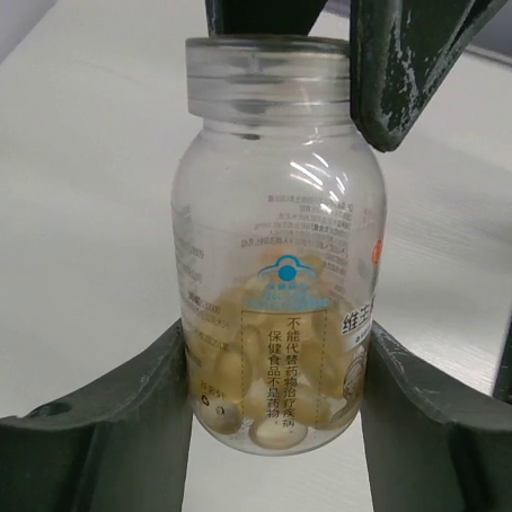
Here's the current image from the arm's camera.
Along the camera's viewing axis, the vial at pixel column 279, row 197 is 3.4 in out.
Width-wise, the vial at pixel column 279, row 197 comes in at 1.9 in.
